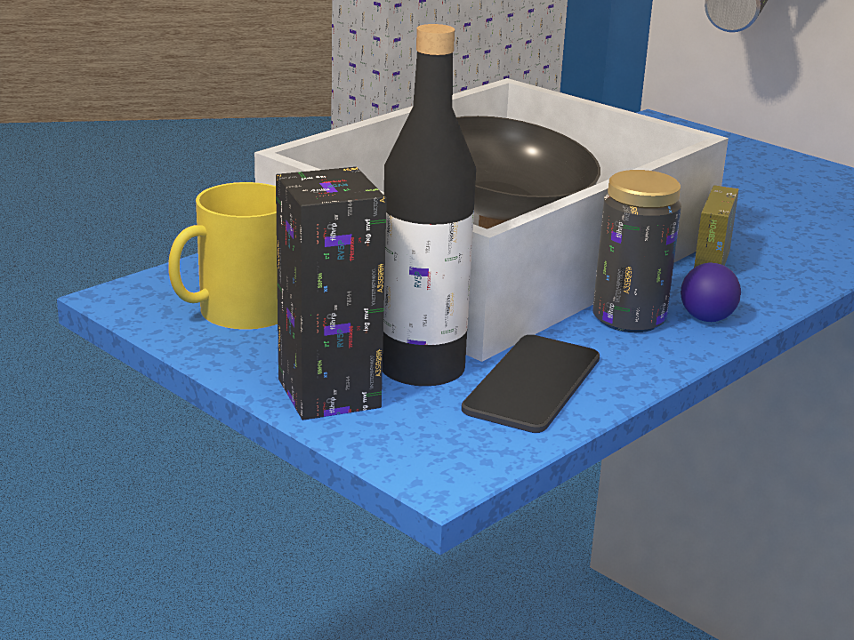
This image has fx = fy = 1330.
Given the bottle seen at (429, 227) and the bowl seen at (523, 165), return the one farther from the camera. Answer in a sentence.
It's the bowl.

Please verify whether the lens is less than 8.1 metres from the spot at (165, 109). (Y/N)
Y

Estimate depth: the phone seen at (531, 383). (Unit: metres) Answer in a sentence.
The camera is 1.14 metres from the phone seen at (531, 383).

The spot at (653, 328) further away than the spot at (463, 63)? (Y/N)
N

Compare the depth of the ball seen at (711, 292) and the spot at (721, 11); which is closer to the camera? Answer in a sentence.
The ball seen at (711, 292) is closer.

